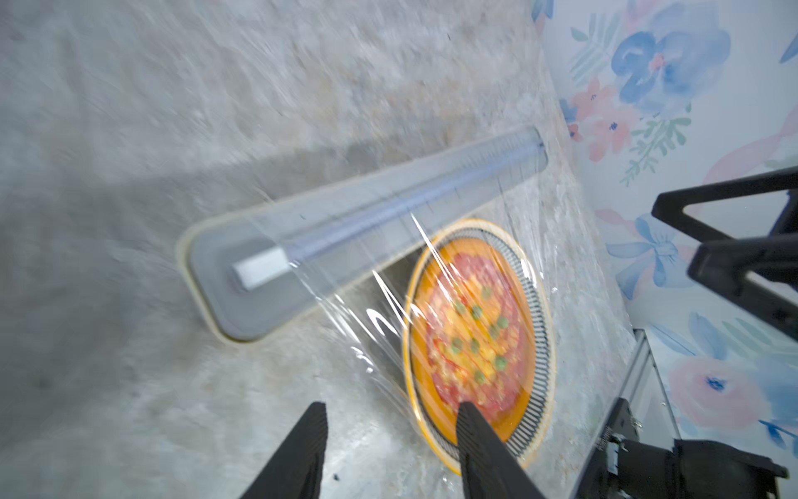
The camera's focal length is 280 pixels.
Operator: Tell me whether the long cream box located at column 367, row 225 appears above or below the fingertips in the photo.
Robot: above
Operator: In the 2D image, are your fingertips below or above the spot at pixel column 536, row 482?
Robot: above
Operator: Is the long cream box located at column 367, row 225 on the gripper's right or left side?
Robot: left
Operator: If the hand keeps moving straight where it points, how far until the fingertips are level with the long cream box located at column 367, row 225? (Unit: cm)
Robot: roughly 8.5 centimeters
